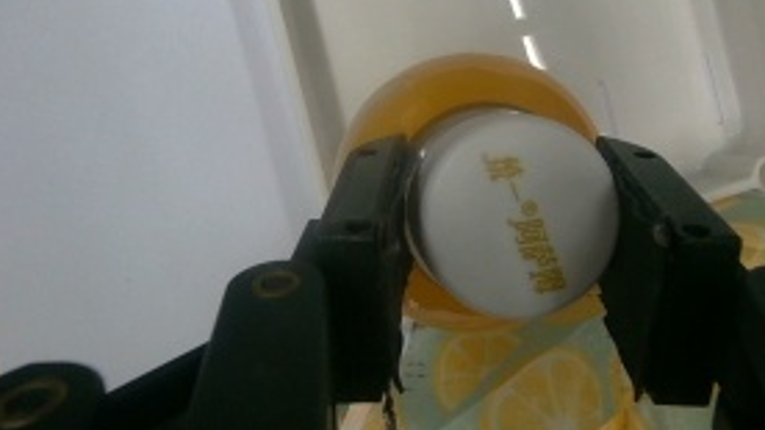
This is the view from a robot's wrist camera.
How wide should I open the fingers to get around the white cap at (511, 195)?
0.031 meters.
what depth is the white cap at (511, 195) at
0.091 meters.
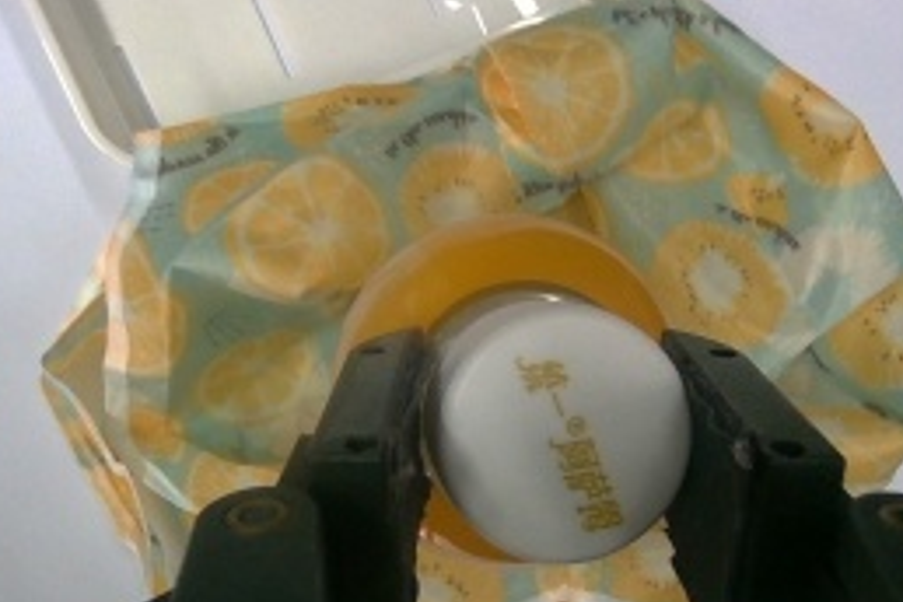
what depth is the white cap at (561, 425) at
0.091 meters.
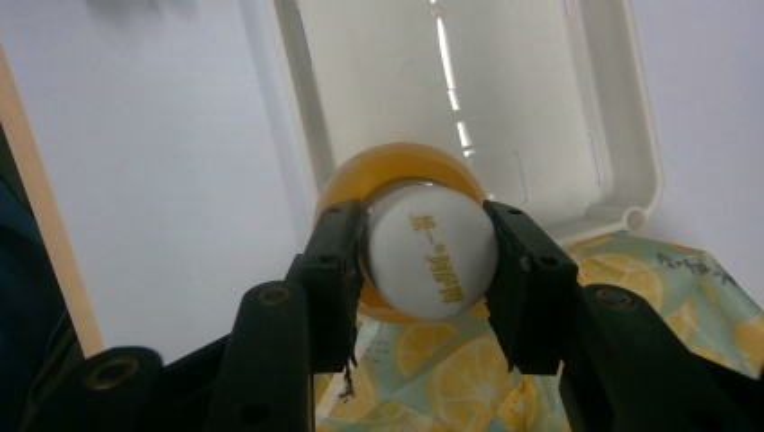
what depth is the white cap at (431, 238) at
0.091 meters.
